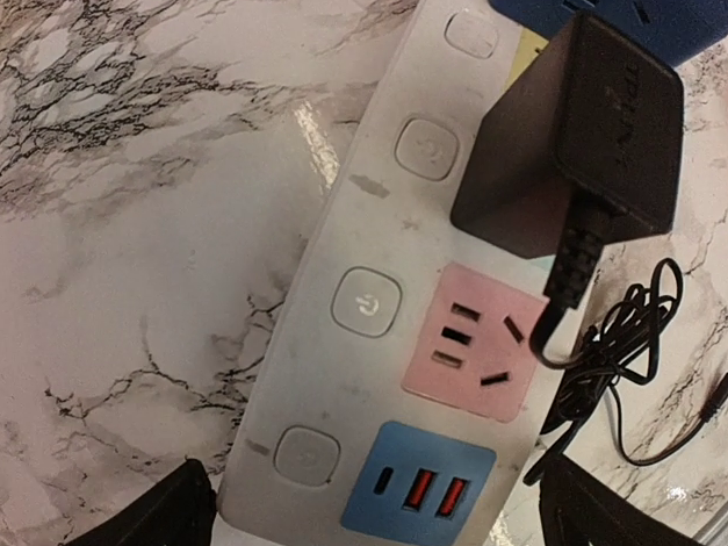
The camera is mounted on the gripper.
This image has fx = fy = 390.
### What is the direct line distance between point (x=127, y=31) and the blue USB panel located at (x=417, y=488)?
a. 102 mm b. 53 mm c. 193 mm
c

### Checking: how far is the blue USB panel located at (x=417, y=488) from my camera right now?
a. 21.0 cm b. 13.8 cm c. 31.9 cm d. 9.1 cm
d

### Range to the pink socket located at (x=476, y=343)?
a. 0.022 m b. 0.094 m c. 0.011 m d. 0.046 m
b

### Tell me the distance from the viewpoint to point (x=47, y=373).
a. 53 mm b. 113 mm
b

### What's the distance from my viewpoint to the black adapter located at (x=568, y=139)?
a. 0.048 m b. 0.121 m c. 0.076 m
a

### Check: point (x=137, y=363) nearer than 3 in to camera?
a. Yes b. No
b

